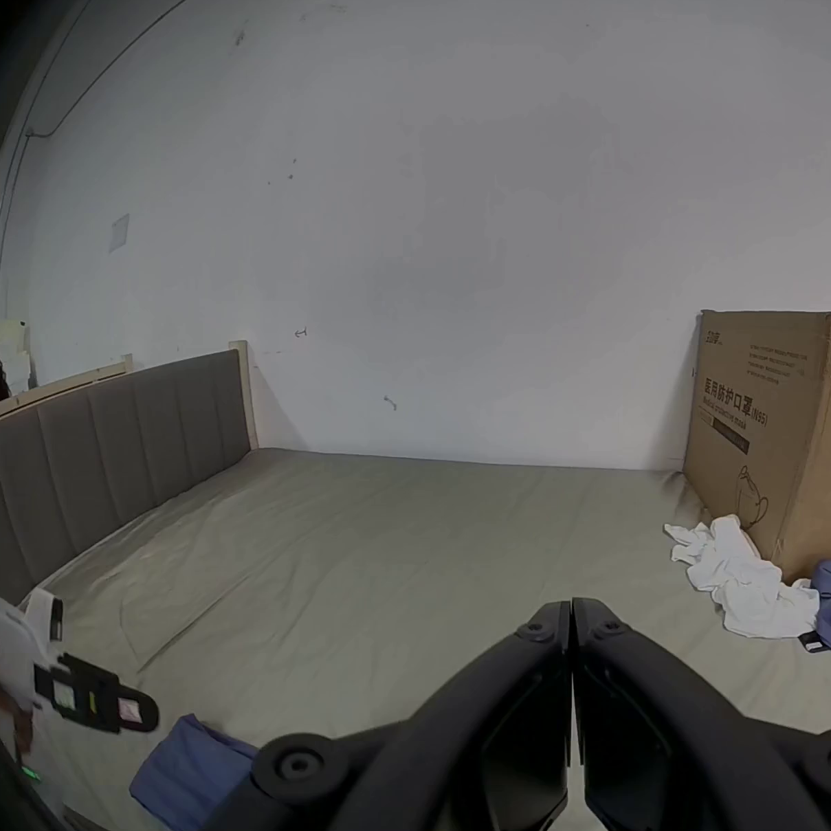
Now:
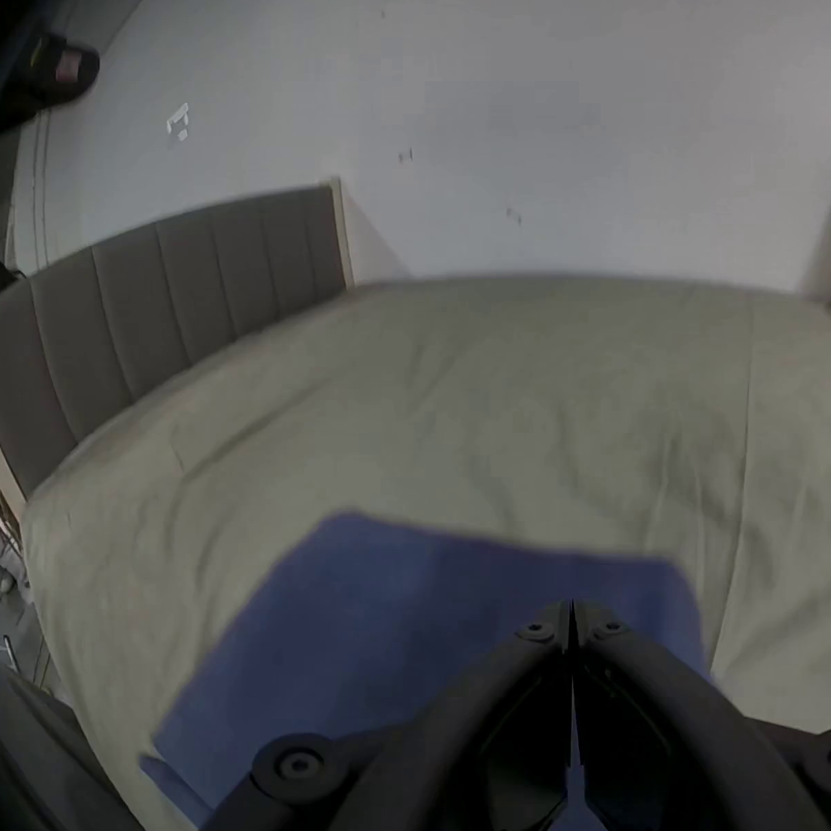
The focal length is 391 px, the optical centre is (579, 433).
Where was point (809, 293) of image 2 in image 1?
[655, 468]
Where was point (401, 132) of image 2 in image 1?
[298, 310]
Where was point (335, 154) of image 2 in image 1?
[244, 318]
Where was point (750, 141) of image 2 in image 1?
[597, 331]
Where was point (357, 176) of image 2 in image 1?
[262, 341]
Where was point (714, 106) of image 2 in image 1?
[565, 299]
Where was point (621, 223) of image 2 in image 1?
[481, 413]
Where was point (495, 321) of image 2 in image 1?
[354, 537]
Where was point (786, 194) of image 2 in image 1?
[632, 378]
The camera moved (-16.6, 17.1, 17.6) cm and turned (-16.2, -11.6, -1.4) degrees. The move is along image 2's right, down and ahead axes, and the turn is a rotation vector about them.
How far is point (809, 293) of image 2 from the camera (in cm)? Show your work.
Same point in image 1: (655, 468)
Lens distortion: too large to triangulate
Depth: about 93.4 cm
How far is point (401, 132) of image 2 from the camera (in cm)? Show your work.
Same point in image 1: (298, 310)
Lens distortion: too large to triangulate
Depth: about 83.8 cm
